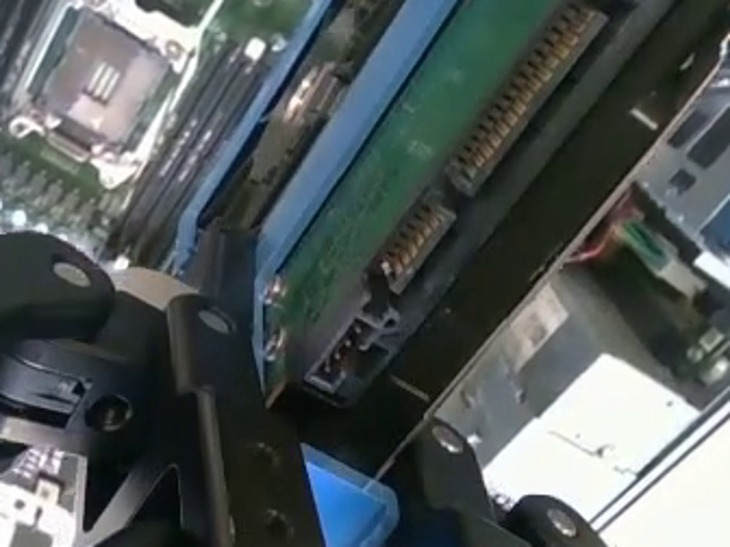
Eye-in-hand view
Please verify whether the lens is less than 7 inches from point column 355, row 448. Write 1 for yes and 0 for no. 1
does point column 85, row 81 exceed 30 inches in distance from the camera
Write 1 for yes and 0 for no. 0
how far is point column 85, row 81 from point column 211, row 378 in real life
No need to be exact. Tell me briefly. I'd say 16 inches.
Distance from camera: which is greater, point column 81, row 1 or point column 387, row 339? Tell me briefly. My answer is point column 81, row 1.
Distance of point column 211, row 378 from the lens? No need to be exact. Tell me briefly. That's 4 inches.
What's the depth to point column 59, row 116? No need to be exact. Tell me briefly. About 18 inches.
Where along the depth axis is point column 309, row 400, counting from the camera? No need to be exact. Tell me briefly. It's 5 inches away.
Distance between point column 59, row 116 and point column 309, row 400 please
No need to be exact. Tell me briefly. 16 inches or so.
